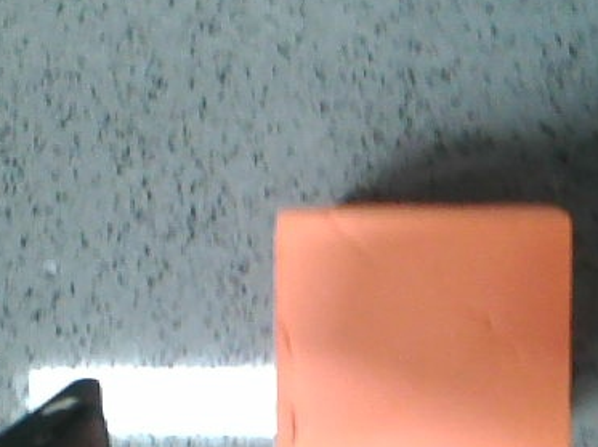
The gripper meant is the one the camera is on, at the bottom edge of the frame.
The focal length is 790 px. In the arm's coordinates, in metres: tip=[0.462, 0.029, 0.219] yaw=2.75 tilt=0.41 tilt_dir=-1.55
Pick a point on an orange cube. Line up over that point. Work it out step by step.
Orange cube: at (422, 321)
Where the gripper would land: (426, 373)
Gap right in the image: about -0.001 m
Gap up in the image: about 0.010 m
Image right, in the arm's axes = (cos(yaw), sin(yaw)) = (cos(2.75), sin(2.75)) = (-0.924, 0.382)
Image up, in the arm's axes = (-sin(yaw), cos(yaw)) = (-0.382, -0.924)
Move = gap right * image right + gap up * image up = -0.001 * (-0.924, 0.382) + 0.010 * (-0.382, -0.924) = (-0.003, -0.010) m
Goal = tip + move = (0.462, 0.029) + (-0.003, -0.010) = (0.459, 0.019) m
Distance to move = sqrt((-0.003)^2 + (-0.010)^2) = 0.010 m
Lined up before the move (within 0.02 m)? 0.010 < 0.02, so yes
